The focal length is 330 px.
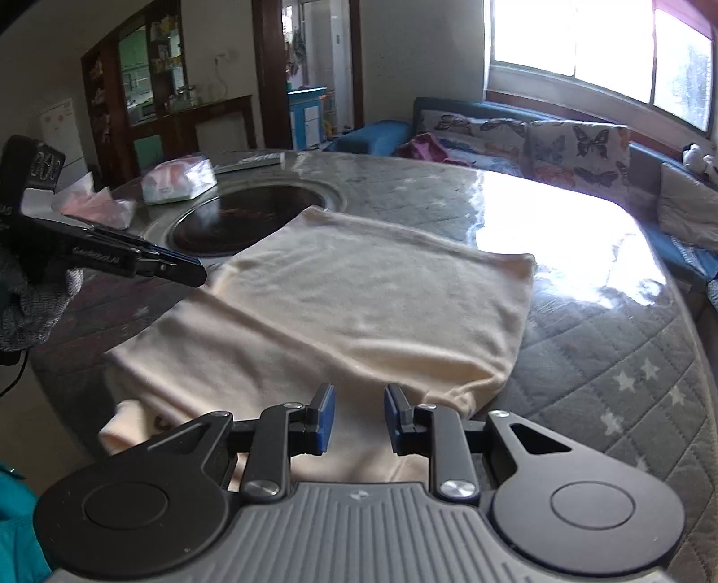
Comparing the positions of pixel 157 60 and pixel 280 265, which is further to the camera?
pixel 157 60

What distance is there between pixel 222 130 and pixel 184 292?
103.03 inches

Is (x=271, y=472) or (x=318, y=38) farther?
(x=318, y=38)

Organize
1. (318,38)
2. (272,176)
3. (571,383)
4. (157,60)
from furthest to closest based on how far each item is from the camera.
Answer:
1. (318,38)
2. (157,60)
3. (272,176)
4. (571,383)

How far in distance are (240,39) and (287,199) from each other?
2.40 meters

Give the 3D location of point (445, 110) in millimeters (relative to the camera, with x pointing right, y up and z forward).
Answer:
(490, 1135, 1592)

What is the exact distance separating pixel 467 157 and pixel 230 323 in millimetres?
1554

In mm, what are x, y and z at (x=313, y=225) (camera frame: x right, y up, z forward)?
(-54, 99, 379)

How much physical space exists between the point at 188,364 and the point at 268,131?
8.497ft

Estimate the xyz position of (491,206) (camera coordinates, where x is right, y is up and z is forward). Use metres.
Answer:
(0.189, 0.149, 0.432)

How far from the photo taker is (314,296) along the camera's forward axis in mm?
274

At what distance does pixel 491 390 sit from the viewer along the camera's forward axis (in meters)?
0.19

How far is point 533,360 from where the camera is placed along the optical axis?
0.22 metres

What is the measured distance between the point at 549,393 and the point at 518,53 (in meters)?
2.74

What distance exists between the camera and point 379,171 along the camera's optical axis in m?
0.55

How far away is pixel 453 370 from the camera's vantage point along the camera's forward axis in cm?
20.6

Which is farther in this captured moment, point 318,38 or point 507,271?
point 318,38

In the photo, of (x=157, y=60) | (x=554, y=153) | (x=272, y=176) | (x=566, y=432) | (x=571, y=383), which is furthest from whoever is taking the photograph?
(x=157, y=60)

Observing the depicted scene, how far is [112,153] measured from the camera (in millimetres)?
2914

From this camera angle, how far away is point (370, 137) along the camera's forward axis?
1319mm

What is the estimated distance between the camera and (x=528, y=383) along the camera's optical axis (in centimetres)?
20.2

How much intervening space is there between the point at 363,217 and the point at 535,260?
0.21 metres

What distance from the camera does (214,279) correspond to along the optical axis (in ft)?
0.93
